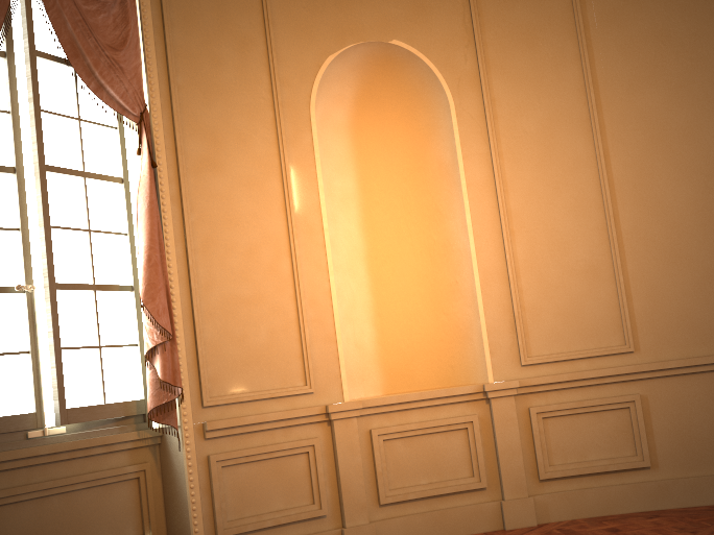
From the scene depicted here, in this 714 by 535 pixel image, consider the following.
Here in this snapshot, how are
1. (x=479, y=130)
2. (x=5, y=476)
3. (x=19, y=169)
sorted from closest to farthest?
(x=5, y=476) → (x=19, y=169) → (x=479, y=130)

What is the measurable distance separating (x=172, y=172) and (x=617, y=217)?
2.76m

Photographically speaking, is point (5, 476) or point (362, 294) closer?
point (5, 476)

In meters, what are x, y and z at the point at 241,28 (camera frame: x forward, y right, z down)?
(5.64, -0.70, -1.45)

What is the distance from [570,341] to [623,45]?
1.94m

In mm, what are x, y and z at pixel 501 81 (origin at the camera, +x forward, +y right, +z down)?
(6003, 941, -1209)

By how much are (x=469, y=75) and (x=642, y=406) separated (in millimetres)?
2370

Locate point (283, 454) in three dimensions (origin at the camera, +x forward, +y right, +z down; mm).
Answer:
(5307, -421, 1069)

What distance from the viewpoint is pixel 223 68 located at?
18.2ft

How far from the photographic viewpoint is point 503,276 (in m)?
5.85

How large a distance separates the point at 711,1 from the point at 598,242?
1.66 meters

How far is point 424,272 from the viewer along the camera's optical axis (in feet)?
20.3

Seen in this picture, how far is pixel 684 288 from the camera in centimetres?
570

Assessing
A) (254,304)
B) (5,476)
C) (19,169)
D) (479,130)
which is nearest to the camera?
(5,476)

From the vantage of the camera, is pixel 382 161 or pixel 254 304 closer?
pixel 254 304

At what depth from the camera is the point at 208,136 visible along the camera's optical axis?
17.7ft

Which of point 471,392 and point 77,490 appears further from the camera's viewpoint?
point 471,392

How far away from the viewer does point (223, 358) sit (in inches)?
206

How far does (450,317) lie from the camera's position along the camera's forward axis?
6081 millimetres

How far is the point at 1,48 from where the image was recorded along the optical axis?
192 inches

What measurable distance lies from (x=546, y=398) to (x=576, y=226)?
1107 millimetres

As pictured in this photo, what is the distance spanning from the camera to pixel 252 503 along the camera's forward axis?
5182 mm

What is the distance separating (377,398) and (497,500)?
3.23 ft
